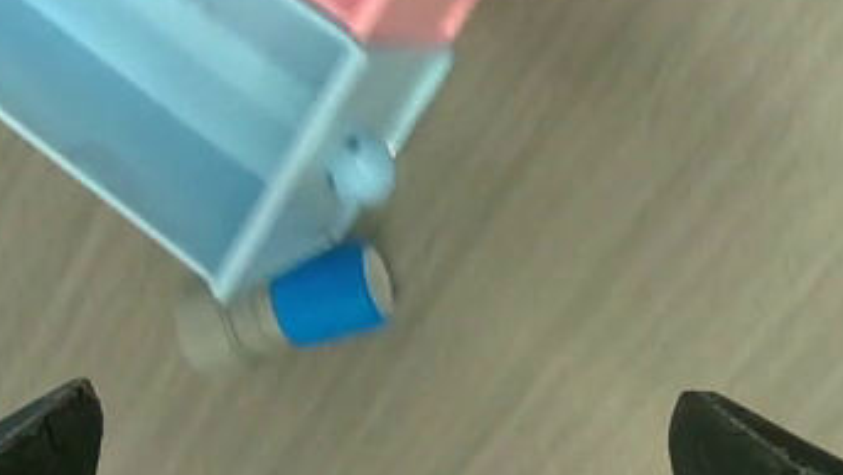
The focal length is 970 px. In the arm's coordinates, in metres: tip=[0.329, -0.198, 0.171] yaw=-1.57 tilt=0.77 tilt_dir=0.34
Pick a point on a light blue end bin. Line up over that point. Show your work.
Light blue end bin: pixel (195, 92)
Spot straight below the gripper: (557, 263)
Gap right in the image ~ -0.119 m
Gap up in the image ~ 0.052 m
Image right, in the arm's axes = (cos(yaw), sin(yaw)) = (cos(-1.57), sin(-1.57)) = (0.001, -1.000)
Image up, in the arm's axes = (-sin(yaw), cos(yaw)) = (1.000, 0.001)
Move = gap right * image right + gap up * image up = -0.119 * (0.001, -1.000) + 0.052 * (1.000, 0.001) = (0.052, 0.119) m
New position = tip + move = (0.329, -0.198) + (0.052, 0.119) = (0.381, -0.079) m
Distance to move = sqrt(0.052**2 + 0.119**2) = 0.130 m
Lined up already (within 0.02 m)? 0.130 >= 0.02, so no
